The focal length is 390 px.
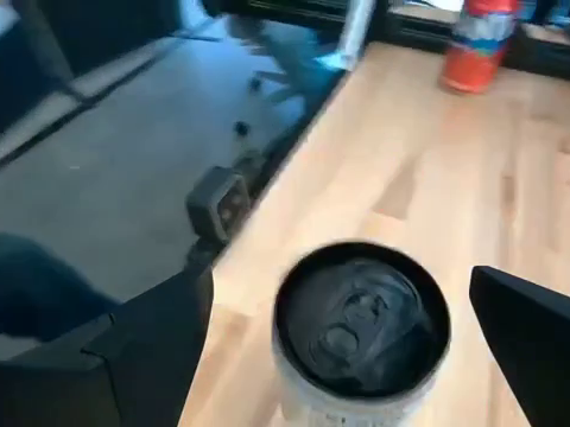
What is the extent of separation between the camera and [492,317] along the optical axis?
93 millimetres

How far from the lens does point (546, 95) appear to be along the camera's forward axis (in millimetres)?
484

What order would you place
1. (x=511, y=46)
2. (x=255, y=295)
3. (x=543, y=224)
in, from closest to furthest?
(x=255, y=295) < (x=543, y=224) < (x=511, y=46)

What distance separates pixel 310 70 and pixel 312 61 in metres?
0.029

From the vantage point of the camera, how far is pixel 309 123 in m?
0.454

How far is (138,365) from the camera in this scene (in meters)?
0.071

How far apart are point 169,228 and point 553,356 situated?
34.3cm

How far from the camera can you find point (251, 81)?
0.528 meters

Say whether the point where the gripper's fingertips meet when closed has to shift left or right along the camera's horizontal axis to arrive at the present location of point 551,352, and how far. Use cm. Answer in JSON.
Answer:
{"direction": "right", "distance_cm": 3.4}

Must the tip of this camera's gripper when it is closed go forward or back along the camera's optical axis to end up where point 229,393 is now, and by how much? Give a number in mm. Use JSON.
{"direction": "forward", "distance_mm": 147}

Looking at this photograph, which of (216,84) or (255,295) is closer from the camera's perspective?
(255,295)

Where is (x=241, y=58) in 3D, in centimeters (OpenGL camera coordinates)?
(-6.3, 22.9, -57.4)

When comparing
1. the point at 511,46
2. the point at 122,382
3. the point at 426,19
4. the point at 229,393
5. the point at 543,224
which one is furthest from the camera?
the point at 426,19

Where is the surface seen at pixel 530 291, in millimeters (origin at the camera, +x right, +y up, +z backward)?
(56, -18, -83)

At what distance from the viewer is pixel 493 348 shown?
93 millimetres

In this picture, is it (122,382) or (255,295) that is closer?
(122,382)

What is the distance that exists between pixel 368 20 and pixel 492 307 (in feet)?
1.901

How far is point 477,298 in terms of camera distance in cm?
10.0

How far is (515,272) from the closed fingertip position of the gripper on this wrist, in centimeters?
26.5

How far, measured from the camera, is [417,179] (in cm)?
38.4

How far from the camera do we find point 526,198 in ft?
1.183

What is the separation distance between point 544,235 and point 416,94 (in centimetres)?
24.8

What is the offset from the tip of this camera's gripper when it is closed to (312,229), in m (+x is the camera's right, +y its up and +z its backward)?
(0.007, 0.004, -0.238)

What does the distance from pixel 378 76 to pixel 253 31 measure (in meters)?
0.238

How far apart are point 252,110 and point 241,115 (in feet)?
0.049

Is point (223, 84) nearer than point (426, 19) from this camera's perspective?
Yes

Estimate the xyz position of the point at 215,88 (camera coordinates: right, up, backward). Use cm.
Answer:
(-9.1, 16.7, -52.2)
